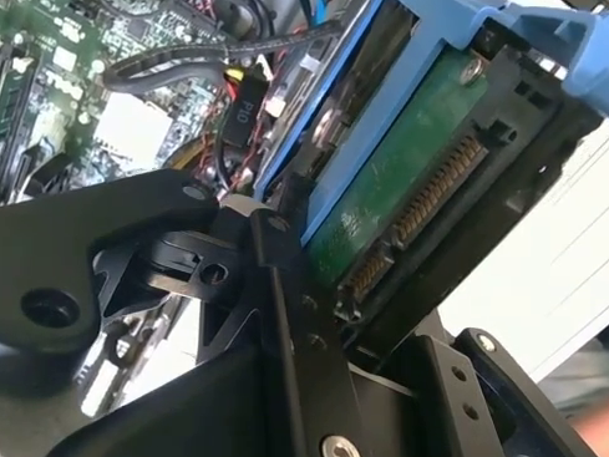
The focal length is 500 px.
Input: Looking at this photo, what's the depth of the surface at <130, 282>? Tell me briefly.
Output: 10.2 centimeters from the camera.
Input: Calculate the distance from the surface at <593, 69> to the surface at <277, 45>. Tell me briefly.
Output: They're about 15.8 centimeters apart.
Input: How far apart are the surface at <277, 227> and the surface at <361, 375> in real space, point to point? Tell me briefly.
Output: Roughly 3.9 centimeters in a straight line.
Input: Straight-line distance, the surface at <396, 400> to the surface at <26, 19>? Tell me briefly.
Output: Approximately 35.4 centimeters.
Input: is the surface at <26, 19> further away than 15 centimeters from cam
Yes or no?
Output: Yes.
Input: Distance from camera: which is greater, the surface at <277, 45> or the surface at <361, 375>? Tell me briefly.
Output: The surface at <277, 45> sits farther back.
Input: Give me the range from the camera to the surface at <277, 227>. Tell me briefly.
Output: The camera is 11.4 centimeters from the surface at <277, 227>.
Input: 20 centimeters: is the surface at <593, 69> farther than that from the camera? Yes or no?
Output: No.
